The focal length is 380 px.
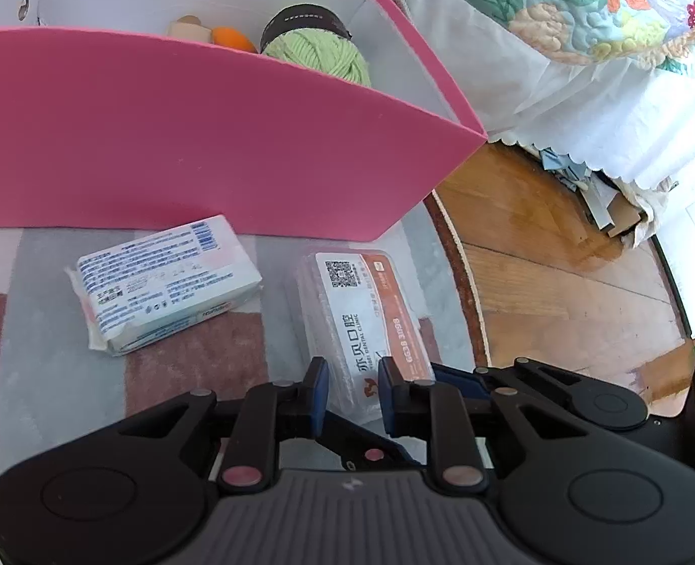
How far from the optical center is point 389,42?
9.51 inches

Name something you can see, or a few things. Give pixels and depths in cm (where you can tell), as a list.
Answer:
- clear floss pick pack [357, 296]
- white wrapped tissue pack [165, 281]: 14.7 cm
- floral quilt [598, 34]: 26.0 cm
- wooden block [188, 29]: 19.7 cm
- pink box [170, 135]: 12.5 cm
- wooden floor [548, 271]: 41.8 cm

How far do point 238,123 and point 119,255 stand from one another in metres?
0.075

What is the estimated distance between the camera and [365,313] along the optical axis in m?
0.184

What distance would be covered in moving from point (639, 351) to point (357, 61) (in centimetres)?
67.0

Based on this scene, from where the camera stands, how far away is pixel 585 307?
1.452 feet

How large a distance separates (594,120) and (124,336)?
651 mm

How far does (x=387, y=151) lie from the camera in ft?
0.559

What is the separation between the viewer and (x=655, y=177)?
1.359 ft

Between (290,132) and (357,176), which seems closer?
(290,132)

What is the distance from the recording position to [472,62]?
321 mm

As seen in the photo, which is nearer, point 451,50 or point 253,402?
point 253,402

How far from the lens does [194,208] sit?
0.561ft

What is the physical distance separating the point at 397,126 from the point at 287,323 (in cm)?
11.3

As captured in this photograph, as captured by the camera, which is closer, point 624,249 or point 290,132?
point 290,132

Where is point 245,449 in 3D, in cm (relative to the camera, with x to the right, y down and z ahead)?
(-2.1, 3.4, 6.9)

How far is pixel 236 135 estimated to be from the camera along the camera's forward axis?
137 mm

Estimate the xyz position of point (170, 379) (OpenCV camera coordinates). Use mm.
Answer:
(-79, 43, 150)
